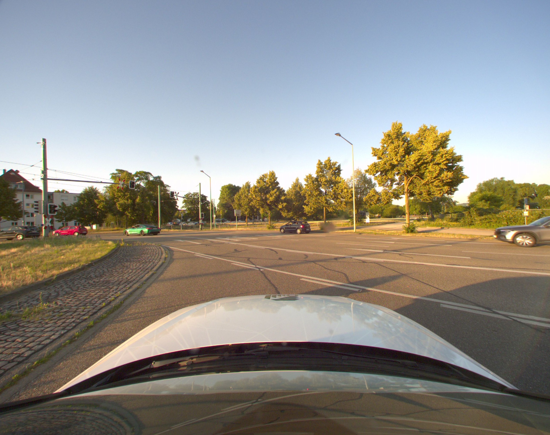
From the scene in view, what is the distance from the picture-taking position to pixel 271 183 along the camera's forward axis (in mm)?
33161

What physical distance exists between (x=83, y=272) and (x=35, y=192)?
8856 centimetres

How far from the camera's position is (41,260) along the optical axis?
735 centimetres

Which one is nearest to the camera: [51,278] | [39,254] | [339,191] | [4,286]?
[4,286]

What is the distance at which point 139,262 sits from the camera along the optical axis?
7.17m

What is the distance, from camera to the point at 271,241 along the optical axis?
1467 cm

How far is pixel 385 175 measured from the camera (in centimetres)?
1944

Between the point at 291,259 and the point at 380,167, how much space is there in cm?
1643

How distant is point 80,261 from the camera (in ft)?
23.2

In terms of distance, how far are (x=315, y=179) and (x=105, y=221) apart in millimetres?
54451

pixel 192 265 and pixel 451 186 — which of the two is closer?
pixel 192 265

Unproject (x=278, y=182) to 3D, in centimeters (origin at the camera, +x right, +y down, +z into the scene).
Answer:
(-4, -551, 3440)

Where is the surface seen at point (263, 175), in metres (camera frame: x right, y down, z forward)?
(-2.61, -6.63, 34.40)

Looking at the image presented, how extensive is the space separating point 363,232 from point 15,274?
70.1 ft

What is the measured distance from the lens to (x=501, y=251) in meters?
9.16

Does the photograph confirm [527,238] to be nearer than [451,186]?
Yes

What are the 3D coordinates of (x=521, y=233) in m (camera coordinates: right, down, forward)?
(12.58, 0.88, 10.66)

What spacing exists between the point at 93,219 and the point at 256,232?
43.2m

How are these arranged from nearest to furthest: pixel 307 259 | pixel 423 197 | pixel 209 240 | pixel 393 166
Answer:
pixel 307 259
pixel 209 240
pixel 423 197
pixel 393 166

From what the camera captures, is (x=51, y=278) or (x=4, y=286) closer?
(x=4, y=286)

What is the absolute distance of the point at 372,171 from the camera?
21.0m

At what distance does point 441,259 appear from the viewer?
7445mm

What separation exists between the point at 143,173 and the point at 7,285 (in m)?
50.7
